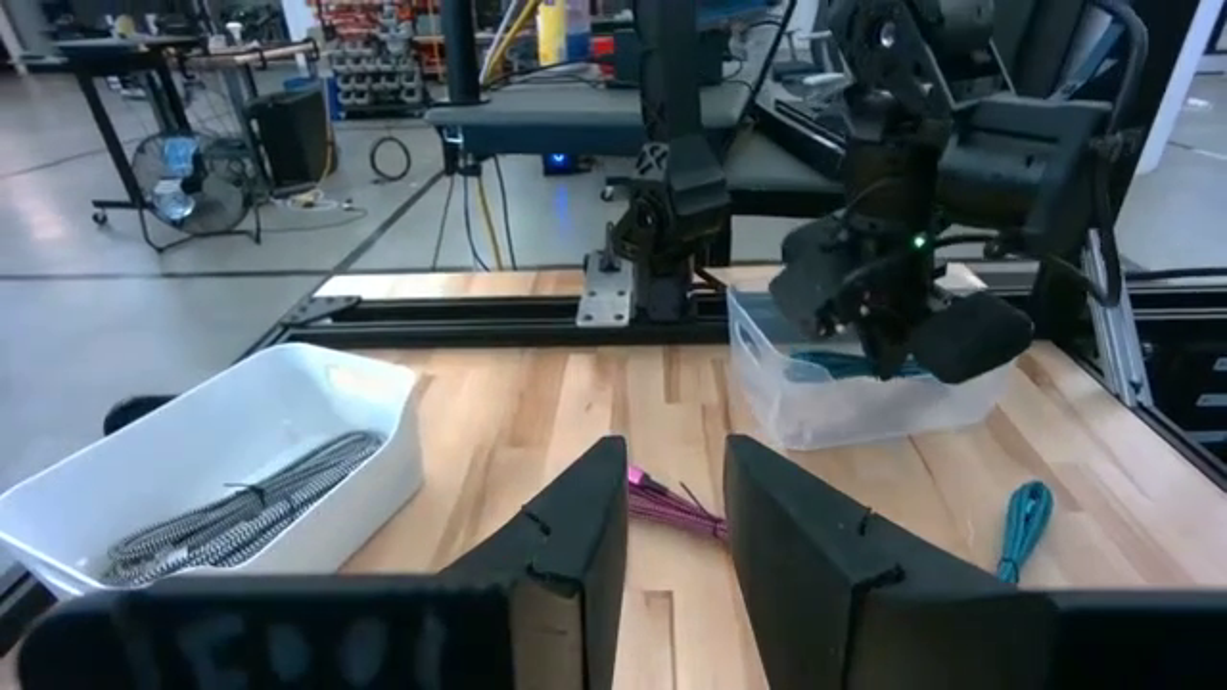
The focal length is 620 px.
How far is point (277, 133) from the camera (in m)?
3.597
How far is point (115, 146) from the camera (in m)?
3.320
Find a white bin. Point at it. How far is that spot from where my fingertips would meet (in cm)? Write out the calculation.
Where the fingertips would meet: at (676, 459), depth ~ 11.0 cm
White bin: at (815, 411), depth ~ 44.0 cm
Ahead = object depth - fingertip depth = 44.0 - 11.0 = 33.0 cm
Right of the fingertips ~ 12.9 cm
Down from the fingertips ~ 2.4 cm
Straight-line distance = sqrt(ahead**2 + right**2 + down**2) = sqrt(33.0**2 + 12.9**2 + 2.4**2) = 35.5 cm
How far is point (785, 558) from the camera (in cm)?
7.6
